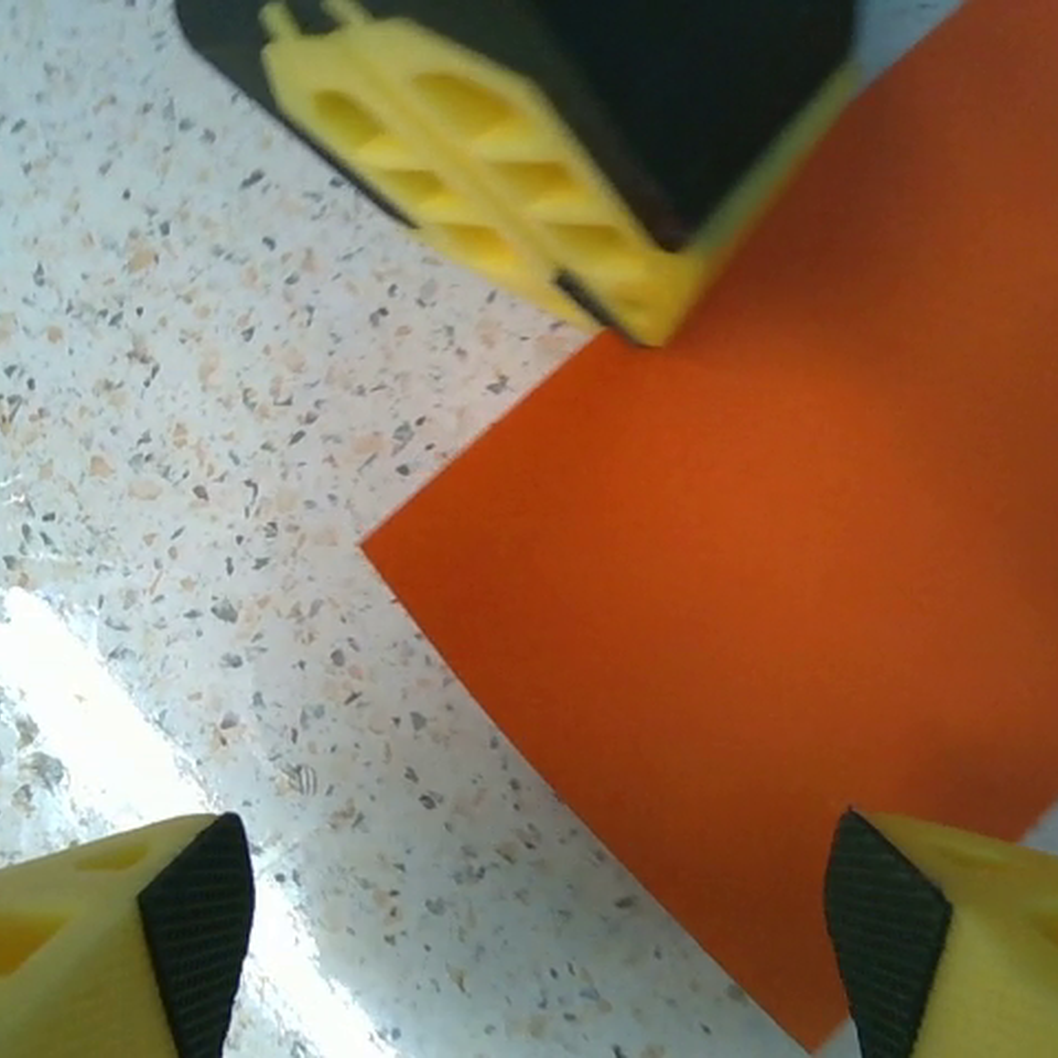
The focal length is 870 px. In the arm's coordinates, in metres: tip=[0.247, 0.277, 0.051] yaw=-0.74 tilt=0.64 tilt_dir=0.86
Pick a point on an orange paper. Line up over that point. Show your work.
Orange paper: pixel (878, 545)
Going straight down, the gripper lands at: (543, 806)
Offset right in the image ≈ 0.054 m
Offset up in the image ≈ 0.040 m
Image right, in the arm's axes = (cos(yaw), sin(yaw)) = (cos(-0.74), sin(-0.74)) = (0.738, -0.674)
Image up, in the arm's axes = (-sin(yaw), cos(yaw)) = (0.674, 0.738)
Move = offset right × image right + offset up × image up = 0.054 × (0.738, -0.674) + 0.040 × (0.674, 0.738) = (0.067, -0.007) m
Target = tip + move = (0.247, 0.277) + (0.067, -0.007) = (0.314, 0.270) m
Length of the move = √(0.067² + (-0.007)²) = 0.067 m
Lined up to begin with (within 0.02 m)? 0.067 ≥ 0.02, so no
